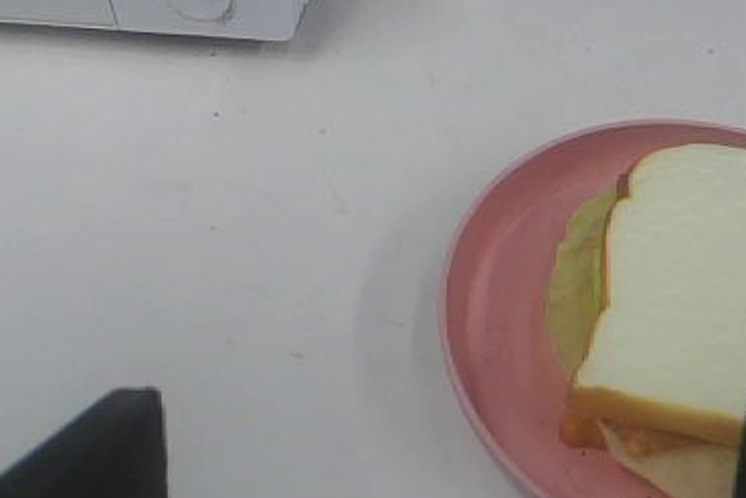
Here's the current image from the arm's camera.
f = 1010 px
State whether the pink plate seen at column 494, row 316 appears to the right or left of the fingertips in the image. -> Right
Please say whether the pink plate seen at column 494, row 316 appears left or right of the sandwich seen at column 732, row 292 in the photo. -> Left
